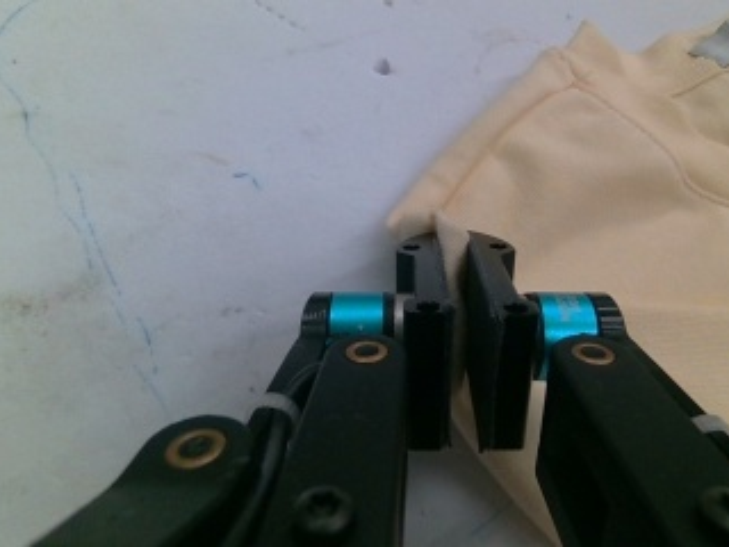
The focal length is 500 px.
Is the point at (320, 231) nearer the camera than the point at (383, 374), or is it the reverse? The point at (383, 374).
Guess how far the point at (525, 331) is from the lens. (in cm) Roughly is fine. ~7 cm.
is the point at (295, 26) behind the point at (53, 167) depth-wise Yes.
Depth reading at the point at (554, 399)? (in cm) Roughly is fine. ~7 cm.
